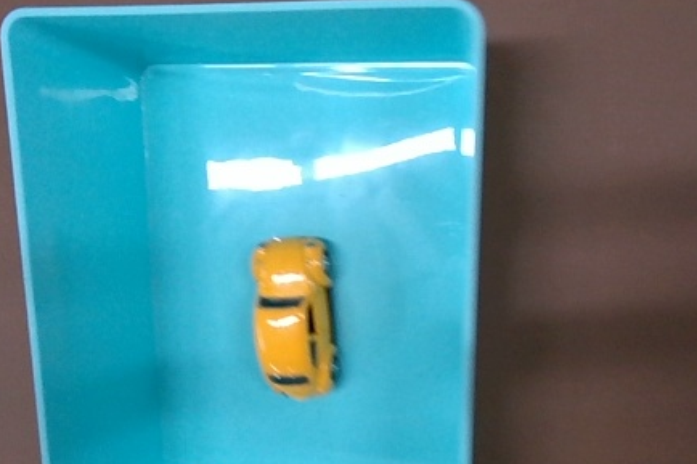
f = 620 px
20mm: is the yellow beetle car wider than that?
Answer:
Yep
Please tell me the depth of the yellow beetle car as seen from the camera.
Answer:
I'd say 377mm.
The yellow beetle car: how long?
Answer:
close to 101mm
